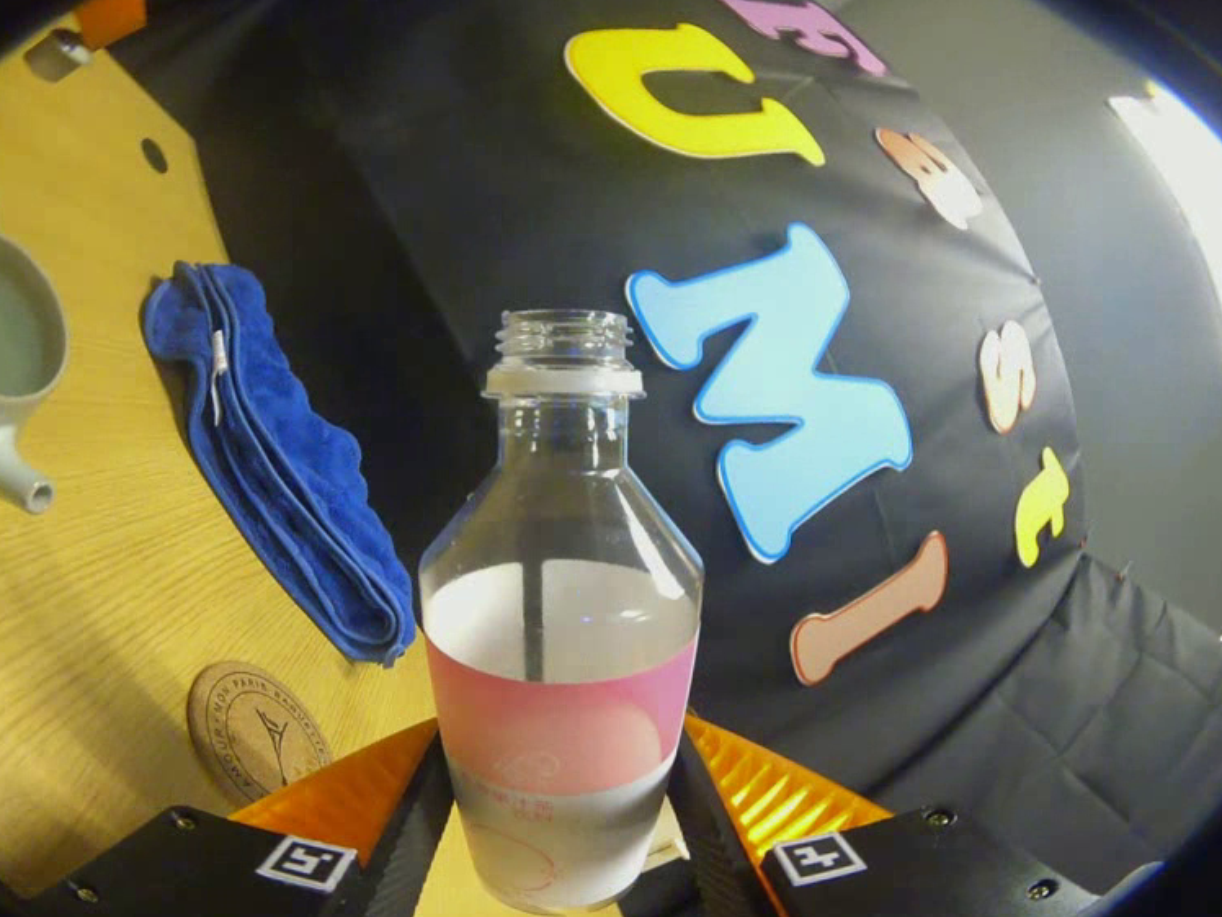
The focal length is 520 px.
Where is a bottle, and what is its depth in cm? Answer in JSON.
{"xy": [557, 577], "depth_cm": 9.1}
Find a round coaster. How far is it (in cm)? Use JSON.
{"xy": [260, 746], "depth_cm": 14.7}
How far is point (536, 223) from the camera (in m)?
0.459
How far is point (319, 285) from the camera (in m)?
0.438
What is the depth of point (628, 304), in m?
0.486
